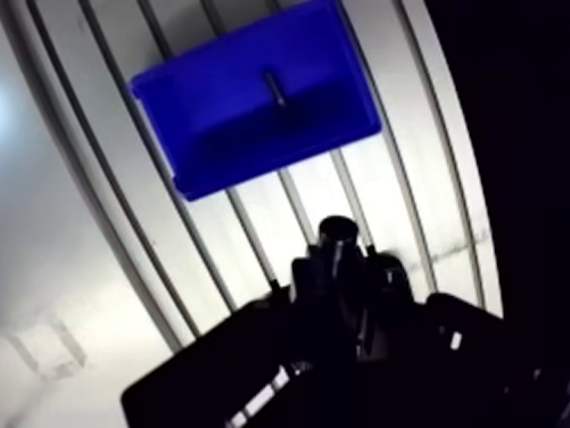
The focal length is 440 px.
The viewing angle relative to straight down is 21°.
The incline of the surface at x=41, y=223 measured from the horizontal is 0°.
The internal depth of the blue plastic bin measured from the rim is 2.7in.
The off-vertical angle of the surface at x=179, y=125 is 31°.
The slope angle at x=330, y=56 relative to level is 3°.
